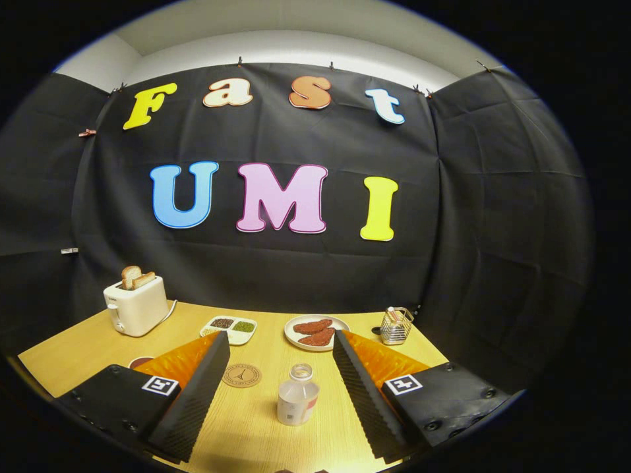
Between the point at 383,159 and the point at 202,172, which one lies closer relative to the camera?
the point at 202,172

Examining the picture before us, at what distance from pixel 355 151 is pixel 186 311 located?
0.998 m

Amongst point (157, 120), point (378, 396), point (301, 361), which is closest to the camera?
point (378, 396)

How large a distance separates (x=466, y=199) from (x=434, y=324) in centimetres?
69.6

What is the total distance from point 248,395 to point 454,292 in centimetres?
93.7

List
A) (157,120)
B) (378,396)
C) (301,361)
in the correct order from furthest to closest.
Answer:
(157,120)
(301,361)
(378,396)

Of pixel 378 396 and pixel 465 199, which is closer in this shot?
pixel 378 396

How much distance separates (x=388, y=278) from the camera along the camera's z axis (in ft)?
2.990

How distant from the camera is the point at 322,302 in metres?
0.860

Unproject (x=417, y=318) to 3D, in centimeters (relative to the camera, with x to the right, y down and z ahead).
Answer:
(56.0, 48.8, 99.0)

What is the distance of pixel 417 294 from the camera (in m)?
0.955

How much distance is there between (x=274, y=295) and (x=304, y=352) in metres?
0.367

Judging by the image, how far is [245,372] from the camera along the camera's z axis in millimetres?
378

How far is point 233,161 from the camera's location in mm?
767

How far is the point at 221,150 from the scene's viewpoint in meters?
0.756

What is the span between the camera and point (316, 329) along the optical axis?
0.600 m

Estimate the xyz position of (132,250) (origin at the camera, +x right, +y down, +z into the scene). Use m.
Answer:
(-0.804, 0.064, 0.707)

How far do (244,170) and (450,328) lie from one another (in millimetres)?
1207

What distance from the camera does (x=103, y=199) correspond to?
654 mm

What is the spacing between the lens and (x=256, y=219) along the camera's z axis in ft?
2.603

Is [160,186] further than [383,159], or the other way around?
[383,159]

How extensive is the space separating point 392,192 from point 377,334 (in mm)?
654

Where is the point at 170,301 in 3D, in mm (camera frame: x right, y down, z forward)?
(-572, 298, 685)
